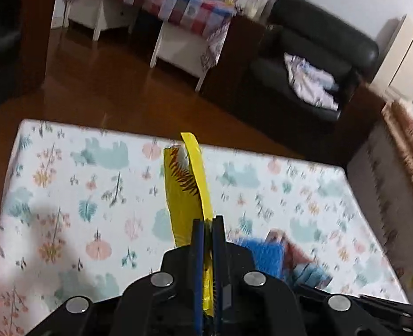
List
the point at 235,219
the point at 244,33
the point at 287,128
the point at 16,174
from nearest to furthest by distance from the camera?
the point at 16,174, the point at 235,219, the point at 244,33, the point at 287,128

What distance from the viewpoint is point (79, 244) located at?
0.220m

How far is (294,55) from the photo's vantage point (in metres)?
1.553

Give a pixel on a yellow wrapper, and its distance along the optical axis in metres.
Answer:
(186, 191), 0.136 metres

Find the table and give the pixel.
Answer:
(64, 199)

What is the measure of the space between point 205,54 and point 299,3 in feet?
2.715

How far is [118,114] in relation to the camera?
1184mm

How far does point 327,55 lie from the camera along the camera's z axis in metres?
1.535

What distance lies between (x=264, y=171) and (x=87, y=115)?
95.5cm

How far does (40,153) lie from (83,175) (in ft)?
0.186

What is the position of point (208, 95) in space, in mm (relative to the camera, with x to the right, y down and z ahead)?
(11, -414, 1531)

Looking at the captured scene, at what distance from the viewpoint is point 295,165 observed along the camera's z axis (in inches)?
16.78

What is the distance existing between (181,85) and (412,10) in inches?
69.30

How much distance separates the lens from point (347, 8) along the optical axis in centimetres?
149.5

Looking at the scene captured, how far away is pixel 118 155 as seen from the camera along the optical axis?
1.007ft

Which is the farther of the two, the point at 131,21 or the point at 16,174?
the point at 131,21

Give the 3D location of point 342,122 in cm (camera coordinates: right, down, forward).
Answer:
(69.2, -22.7, 125.9)

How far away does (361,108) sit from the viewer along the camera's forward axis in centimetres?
118.8

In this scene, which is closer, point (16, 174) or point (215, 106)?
point (16, 174)
